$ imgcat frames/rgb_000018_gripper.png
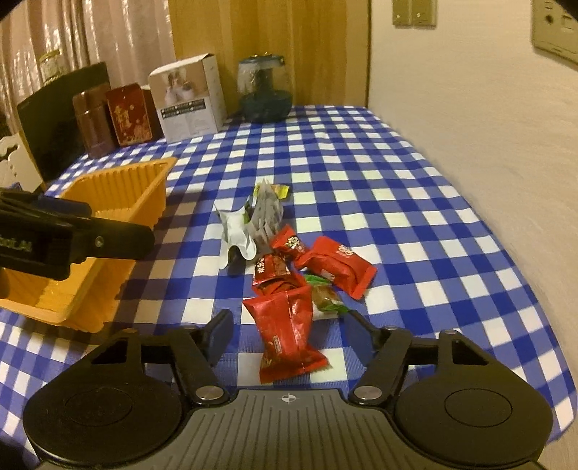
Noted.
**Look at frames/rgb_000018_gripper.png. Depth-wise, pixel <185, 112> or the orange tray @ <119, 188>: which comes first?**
the orange tray @ <119, 188>

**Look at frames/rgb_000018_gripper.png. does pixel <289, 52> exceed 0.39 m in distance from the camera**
yes

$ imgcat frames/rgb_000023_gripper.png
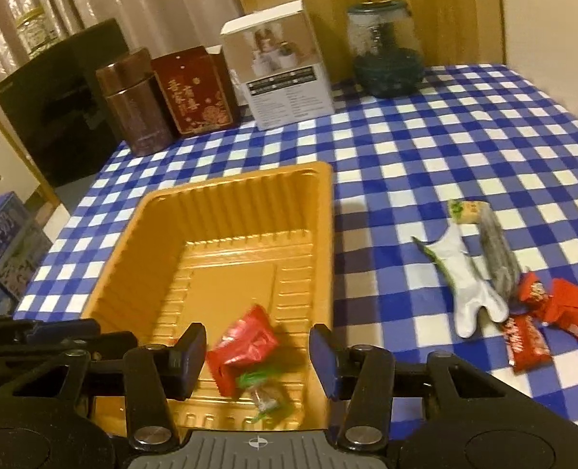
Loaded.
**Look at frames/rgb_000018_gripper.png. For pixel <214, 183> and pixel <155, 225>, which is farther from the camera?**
pixel <214, 183>

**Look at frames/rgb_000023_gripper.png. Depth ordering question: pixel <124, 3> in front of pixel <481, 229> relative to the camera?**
no

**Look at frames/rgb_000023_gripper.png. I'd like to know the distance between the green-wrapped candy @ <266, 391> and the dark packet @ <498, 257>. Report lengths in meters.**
around 0.202 m

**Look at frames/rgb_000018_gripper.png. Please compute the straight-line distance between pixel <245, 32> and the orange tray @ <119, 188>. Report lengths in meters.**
around 0.492 m

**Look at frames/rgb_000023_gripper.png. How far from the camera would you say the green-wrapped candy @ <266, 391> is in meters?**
around 0.242 m

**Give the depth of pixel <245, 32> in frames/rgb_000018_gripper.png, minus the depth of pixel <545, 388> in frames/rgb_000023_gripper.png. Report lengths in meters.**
0.308 m

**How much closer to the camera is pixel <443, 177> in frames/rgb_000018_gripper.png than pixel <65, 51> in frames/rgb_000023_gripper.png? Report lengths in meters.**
0.277 m

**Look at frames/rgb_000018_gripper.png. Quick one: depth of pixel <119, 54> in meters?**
around 1.032 m

